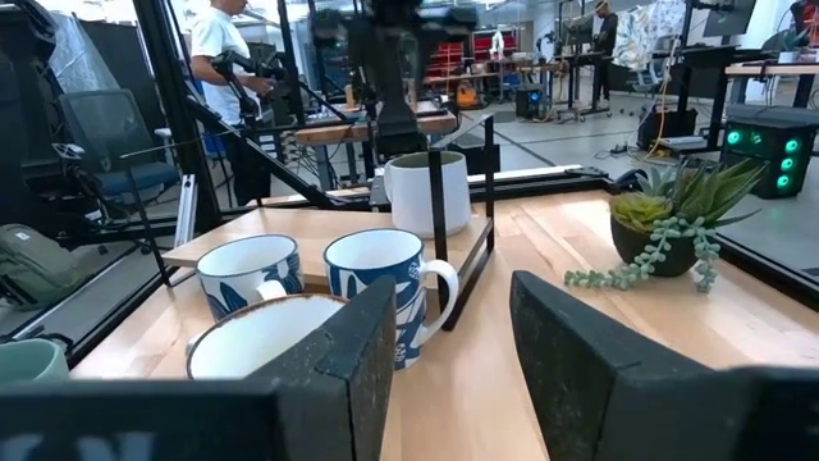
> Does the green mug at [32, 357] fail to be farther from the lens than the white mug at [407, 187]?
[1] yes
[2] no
1
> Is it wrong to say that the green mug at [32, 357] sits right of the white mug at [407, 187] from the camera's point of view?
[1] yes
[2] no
1
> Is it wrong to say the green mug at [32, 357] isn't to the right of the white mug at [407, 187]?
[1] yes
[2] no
2
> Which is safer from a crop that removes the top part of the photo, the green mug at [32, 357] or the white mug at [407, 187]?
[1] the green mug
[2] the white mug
1
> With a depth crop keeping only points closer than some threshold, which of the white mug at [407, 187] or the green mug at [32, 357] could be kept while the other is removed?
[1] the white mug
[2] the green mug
2
